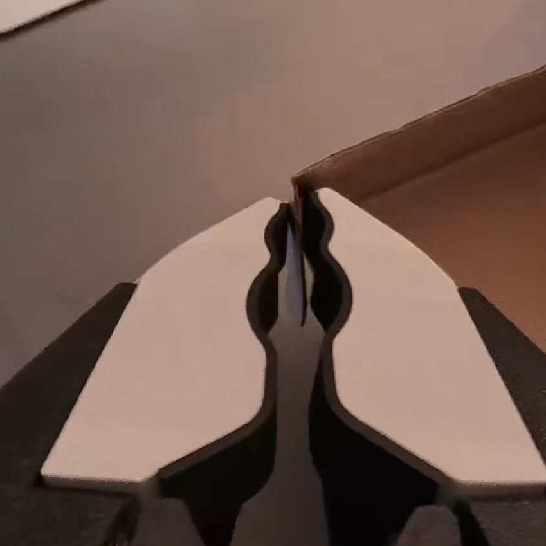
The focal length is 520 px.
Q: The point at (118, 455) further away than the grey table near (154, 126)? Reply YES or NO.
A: NO.
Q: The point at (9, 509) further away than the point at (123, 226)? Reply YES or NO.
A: NO.
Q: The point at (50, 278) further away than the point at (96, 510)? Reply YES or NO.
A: YES.
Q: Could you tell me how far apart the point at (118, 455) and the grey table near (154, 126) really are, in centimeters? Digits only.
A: 23.8
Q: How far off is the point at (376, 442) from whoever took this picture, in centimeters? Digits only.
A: 6.9
